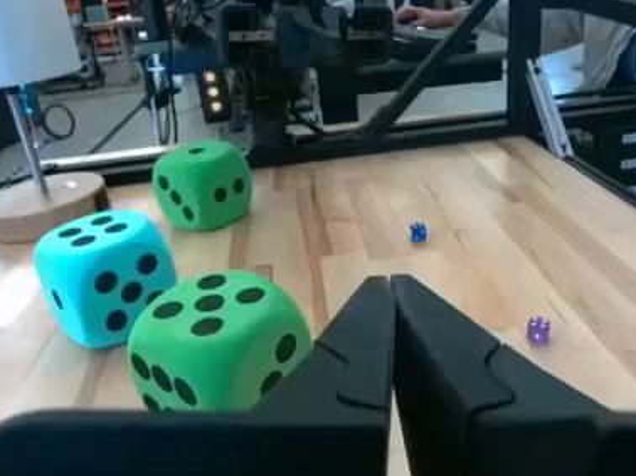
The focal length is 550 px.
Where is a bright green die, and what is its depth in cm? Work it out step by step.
Location: (219, 340)
Edges: (129, 361), (304, 326)
Size in pixels = sqrt((304 - 129)**2 + (361 - 326)**2) = 178 px
True size ~ 9.7 cm
Distance from the camera = focal length * true size / size in pixels = 550 * 9.7 / 178 = 30.0 cm
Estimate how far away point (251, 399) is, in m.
0.287
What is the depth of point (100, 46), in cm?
495.1
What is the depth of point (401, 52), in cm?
109.4
